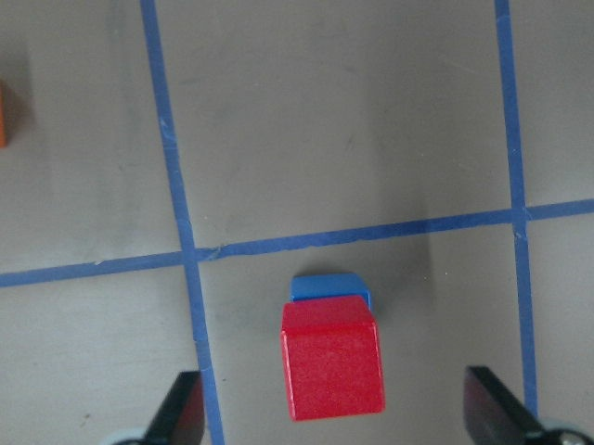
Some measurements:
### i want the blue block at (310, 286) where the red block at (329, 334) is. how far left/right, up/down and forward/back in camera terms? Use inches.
Right by 0.3 inches, down by 0.5 inches, back by 2.6 inches.

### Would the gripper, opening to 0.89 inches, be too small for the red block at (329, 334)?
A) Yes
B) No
A)

